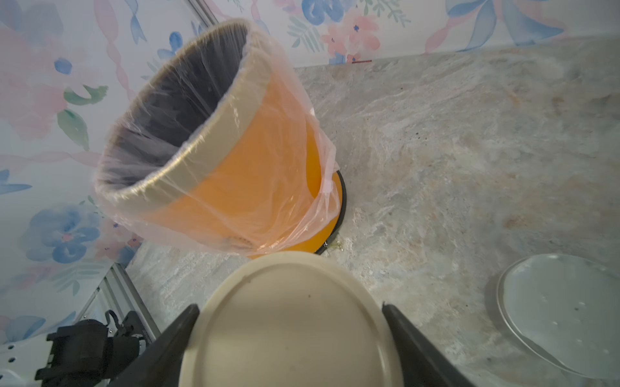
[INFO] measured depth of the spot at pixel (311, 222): 278 millimeters.
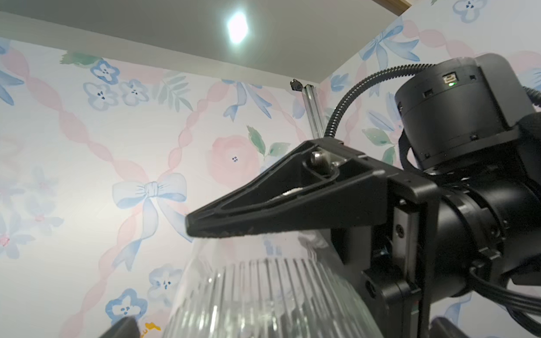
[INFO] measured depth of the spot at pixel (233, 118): 791 millimeters.
